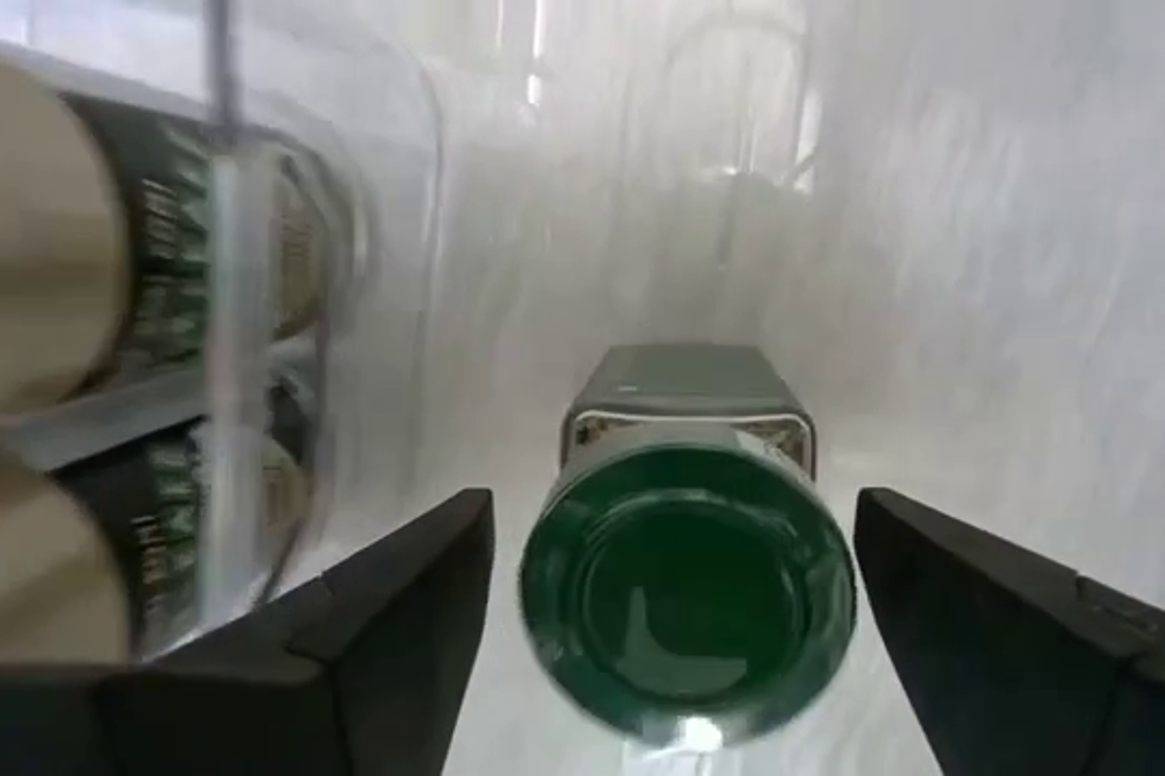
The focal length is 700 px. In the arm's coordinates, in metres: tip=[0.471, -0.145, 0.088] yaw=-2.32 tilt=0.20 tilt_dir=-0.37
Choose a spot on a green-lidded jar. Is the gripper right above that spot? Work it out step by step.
Green-lidded jar: at (689, 587)
Spot straight below the gripper: (679, 516)
Gap right in the picture ≈ 0.001 m
Gap up in the picture ≈ -0.003 m
Picture right, in the arm's axes = (cos(yaw), sin(yaw)) = (cos(-2.32), sin(-2.32)) = (-0.681, -0.732)
Picture up, in the arm's axes = (-sin(yaw), cos(yaw)) = (0.732, -0.681)
Move = gap right × picture right + gap up × picture up = 0.001 × (-0.681, -0.732) + (-0.003) × (0.732, -0.681) = (-0.003, 0.001) m
New position = tip + move = (0.471, -0.145) + (-0.003, 0.001) = (0.468, -0.144) m
Distance to move = √((-0.003)² + 0.001²) = 0.003 m
Lined up (within 0.02 m)? 0.003 < 0.02, so yes
